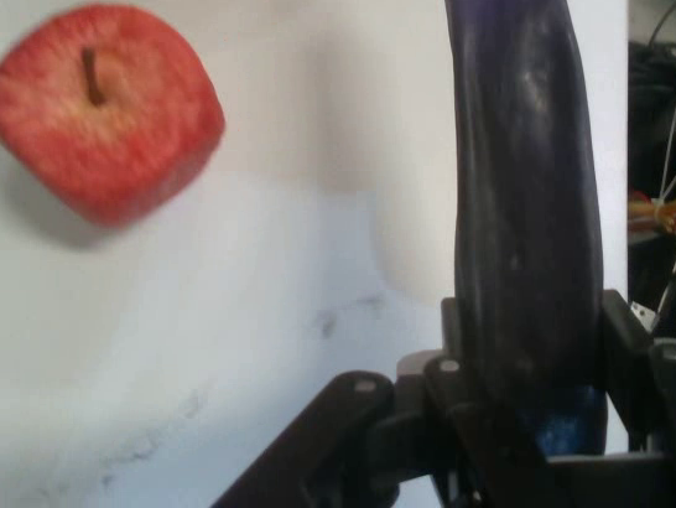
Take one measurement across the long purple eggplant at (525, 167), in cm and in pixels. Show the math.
Physical size ≈ 3.0 cm
Edge pixels: (458, 171), (591, 164)
Apparent size = √((591 − 458)² + (171 − 164)²) = 133 px
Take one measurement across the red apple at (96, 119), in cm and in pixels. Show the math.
Physical size ≈ 6.2 cm
Edge pixels: (39, 177), (180, 36)
Apparent size = √((180 − 39)² + (177 − 36)²) = 199 px
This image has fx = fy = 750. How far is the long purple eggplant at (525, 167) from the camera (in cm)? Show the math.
Depth = focal length × physical size / apparent size = 750 × 3.0 / 133 = 16.9 cm
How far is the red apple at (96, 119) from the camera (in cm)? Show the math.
Depth = focal length × physical size / apparent size = 750 × 6.2 / 199 = 23.4 cm
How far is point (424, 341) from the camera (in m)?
0.302
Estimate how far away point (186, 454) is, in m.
0.280
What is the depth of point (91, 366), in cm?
27.9
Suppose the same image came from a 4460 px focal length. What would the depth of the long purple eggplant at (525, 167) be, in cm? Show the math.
Depth = focal length × physical size / apparent size = 4460 × 3.0 / 133 = 100.6 cm
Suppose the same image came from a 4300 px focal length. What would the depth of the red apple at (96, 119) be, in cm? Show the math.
Depth = focal length × physical size / apparent size = 4300 × 6.2 / 199 = 134.0 cm
